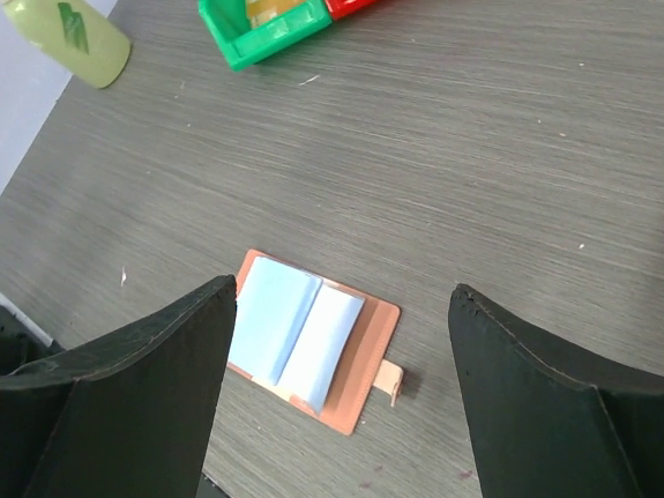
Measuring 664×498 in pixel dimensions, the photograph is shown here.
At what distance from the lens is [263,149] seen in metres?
0.47

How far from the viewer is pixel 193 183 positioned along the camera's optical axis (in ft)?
1.64

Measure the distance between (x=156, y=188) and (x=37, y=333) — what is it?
0.22 metres

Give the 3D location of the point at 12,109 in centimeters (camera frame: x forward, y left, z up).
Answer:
(67.5, 47.3, 20.7)

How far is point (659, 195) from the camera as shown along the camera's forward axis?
299 millimetres

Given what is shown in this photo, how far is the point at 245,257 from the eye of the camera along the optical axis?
436 millimetres

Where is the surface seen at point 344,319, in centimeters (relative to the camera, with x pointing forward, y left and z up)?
(36.2, -1.0, -5.6)

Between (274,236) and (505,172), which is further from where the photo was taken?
(274,236)

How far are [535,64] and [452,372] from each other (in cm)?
26.2

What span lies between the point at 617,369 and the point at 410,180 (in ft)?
1.04

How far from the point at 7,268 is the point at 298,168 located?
1.427 feet

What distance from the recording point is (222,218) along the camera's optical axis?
465 mm

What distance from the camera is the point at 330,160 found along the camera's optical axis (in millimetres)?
428

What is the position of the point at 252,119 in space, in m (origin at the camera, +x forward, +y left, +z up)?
(0.489, 0.086, 0.140)

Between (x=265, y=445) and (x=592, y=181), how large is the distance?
1.068 feet

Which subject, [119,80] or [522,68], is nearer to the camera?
[522,68]

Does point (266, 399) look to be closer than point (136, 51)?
Yes

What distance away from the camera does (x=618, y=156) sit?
0.32m

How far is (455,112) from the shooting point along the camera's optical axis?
38.6 centimetres

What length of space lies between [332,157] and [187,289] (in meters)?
0.19

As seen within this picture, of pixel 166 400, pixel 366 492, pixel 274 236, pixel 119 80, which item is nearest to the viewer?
pixel 166 400

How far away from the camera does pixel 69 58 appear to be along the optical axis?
57.4 cm

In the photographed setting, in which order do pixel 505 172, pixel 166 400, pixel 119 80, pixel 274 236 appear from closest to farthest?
pixel 166 400 → pixel 505 172 → pixel 274 236 → pixel 119 80
